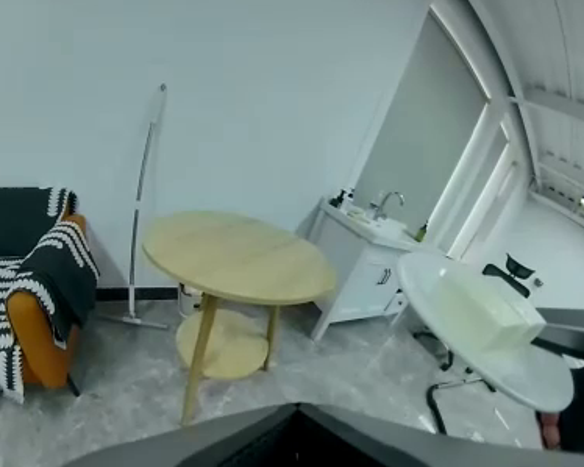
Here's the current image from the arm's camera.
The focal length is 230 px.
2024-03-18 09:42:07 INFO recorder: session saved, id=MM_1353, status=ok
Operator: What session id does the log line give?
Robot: The session id is MM_1353.
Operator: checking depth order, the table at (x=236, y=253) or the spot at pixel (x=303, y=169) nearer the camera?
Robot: The table at (x=236, y=253)
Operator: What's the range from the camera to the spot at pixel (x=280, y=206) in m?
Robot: Approx. 1.42 m
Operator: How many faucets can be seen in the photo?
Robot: Just one
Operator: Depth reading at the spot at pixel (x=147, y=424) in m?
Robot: Approx. 0.61 m
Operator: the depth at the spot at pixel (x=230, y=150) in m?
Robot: Approx. 1.15 m
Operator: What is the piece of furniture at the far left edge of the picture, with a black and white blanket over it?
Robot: An orange armchair or sofa
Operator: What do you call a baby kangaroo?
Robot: A joey
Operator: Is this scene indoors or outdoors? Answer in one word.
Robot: Indoors
